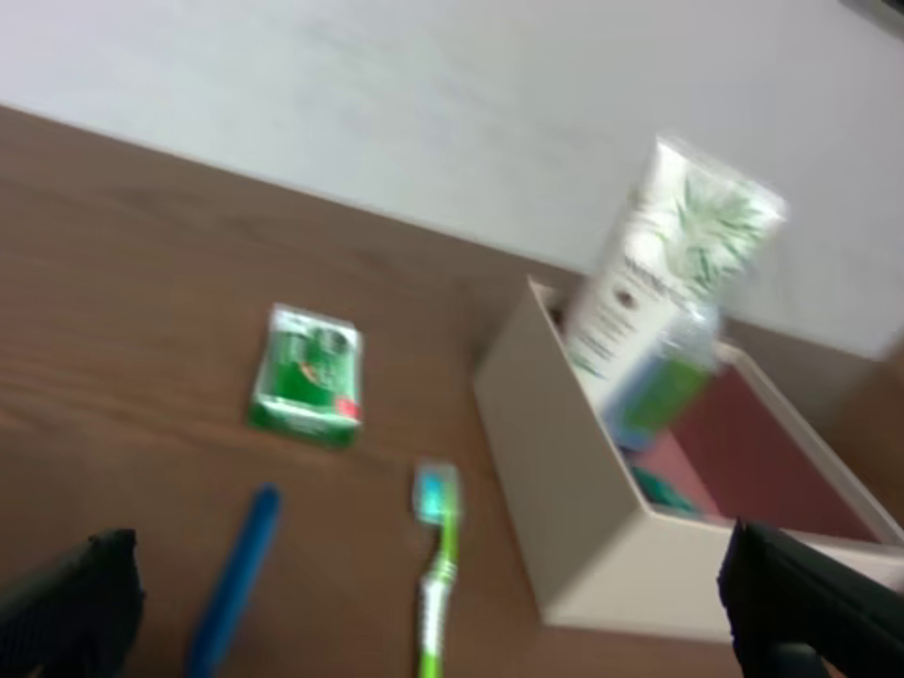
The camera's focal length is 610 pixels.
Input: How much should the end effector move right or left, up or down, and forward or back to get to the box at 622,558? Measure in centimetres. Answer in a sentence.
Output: 9.3 cm to the right, 13.9 cm down and 13.5 cm forward to get there.
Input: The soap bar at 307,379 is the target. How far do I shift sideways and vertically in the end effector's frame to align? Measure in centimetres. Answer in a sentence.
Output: Aligning the claw with the soap bar at 307,379 in gripper coordinates takes 6.2 cm to the left and 9.8 cm down.
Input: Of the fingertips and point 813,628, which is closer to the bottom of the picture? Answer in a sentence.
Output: Point 813,628 is closer to the bottom edge than the fingertips.
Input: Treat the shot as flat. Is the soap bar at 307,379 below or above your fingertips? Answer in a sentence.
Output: In the shot, the soap bar at 307,379 is above the fingertips.
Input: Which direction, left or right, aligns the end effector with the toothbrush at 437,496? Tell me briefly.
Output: Right, no doubt.
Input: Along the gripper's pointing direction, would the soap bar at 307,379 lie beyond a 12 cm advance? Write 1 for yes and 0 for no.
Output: 1
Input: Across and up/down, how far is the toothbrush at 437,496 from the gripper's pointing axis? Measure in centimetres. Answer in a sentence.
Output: Aligning the claw with the toothbrush at 437,496 in gripper coordinates takes 1.1 cm to the right and 15.6 cm down.
